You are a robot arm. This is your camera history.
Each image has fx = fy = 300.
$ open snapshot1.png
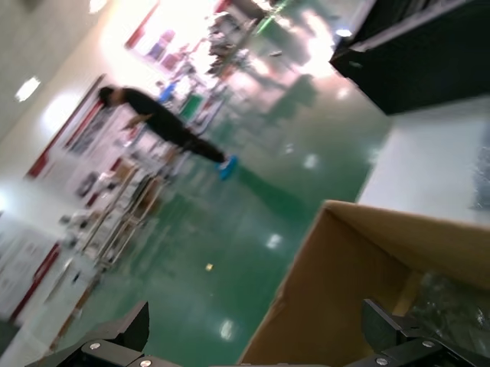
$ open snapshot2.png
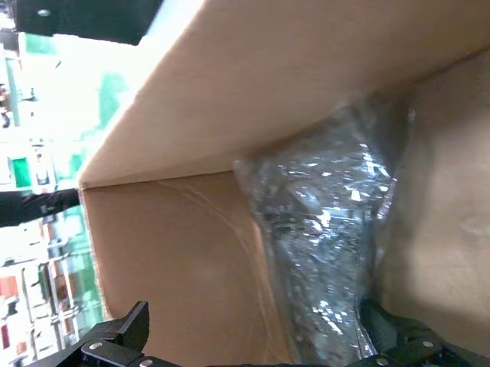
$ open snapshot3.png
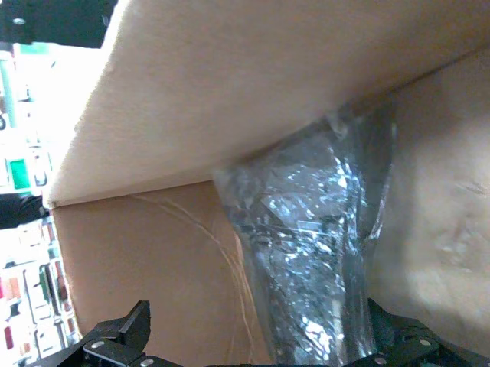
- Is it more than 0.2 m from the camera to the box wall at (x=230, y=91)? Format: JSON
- {"value": false}
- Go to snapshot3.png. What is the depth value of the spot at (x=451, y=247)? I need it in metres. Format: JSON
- {"value_m": 0.166}
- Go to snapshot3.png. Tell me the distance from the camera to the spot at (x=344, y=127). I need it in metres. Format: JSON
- {"value_m": 0.188}
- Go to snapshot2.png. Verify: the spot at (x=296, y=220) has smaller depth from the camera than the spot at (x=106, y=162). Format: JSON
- {"value": false}
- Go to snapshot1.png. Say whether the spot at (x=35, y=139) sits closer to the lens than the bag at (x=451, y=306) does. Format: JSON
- {"value": false}
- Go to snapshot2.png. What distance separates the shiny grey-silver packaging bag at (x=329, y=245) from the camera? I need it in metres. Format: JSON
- {"value_m": 0.220}
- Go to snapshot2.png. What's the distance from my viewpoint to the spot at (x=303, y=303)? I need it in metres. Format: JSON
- {"value_m": 0.241}
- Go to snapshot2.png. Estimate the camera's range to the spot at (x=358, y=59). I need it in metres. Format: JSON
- {"value_m": 0.132}
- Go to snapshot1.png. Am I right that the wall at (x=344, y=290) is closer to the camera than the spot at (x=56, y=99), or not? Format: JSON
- {"value": true}
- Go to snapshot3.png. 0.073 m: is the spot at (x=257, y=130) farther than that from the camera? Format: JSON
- {"value": true}
